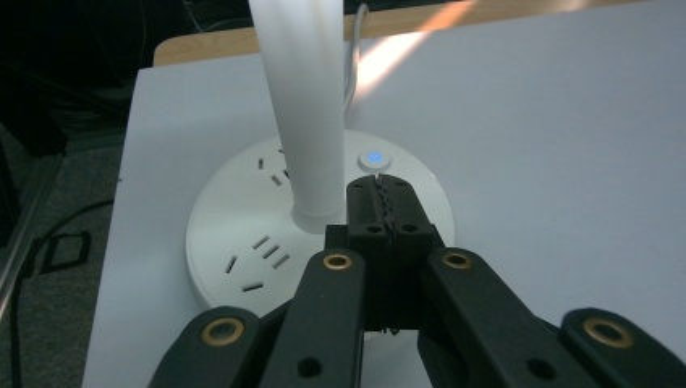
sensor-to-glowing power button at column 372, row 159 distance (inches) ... 7
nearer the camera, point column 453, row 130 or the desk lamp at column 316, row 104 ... desk lamp at column 316, row 104
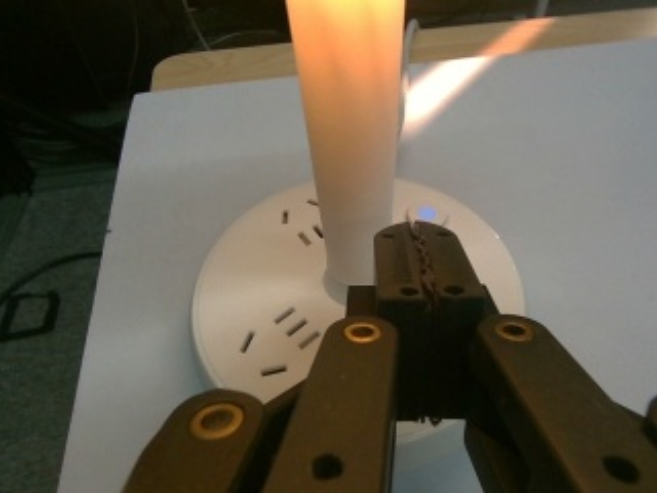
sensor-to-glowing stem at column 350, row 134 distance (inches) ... 4
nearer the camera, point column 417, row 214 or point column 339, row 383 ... point column 339, row 383
